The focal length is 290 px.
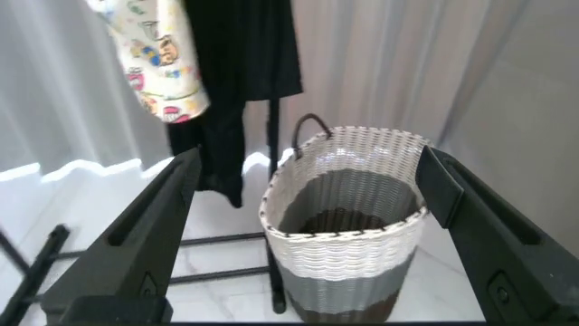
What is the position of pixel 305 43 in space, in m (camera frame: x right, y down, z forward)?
(0.072, -0.460, 1.143)

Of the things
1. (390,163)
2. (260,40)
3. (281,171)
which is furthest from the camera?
(390,163)

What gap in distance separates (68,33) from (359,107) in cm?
115.3

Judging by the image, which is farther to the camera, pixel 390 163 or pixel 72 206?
pixel 72 206

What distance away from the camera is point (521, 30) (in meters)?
1.10

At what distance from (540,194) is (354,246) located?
3.011 feet

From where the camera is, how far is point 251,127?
1.27m

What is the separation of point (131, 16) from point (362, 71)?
0.98 metres

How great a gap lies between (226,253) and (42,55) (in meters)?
0.95

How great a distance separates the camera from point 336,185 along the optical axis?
91.4 cm

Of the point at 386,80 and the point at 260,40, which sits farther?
the point at 386,80

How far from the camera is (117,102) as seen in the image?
1166 millimetres

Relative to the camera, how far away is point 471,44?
4.028ft

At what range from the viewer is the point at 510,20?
3.756 feet

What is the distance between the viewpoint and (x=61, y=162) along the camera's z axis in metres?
1.26

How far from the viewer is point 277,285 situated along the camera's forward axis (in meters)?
0.86

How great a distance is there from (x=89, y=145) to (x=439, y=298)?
1432 mm

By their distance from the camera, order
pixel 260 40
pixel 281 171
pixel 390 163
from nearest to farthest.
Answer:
pixel 260 40, pixel 281 171, pixel 390 163

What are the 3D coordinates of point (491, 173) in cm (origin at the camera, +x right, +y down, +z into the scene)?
(84.3, 4.4, 120.2)

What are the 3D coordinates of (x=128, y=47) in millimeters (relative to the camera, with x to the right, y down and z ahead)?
(-287, -208, 531)

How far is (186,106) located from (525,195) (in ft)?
3.96

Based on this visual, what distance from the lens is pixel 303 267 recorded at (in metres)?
0.57

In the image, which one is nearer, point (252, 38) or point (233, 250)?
point (252, 38)
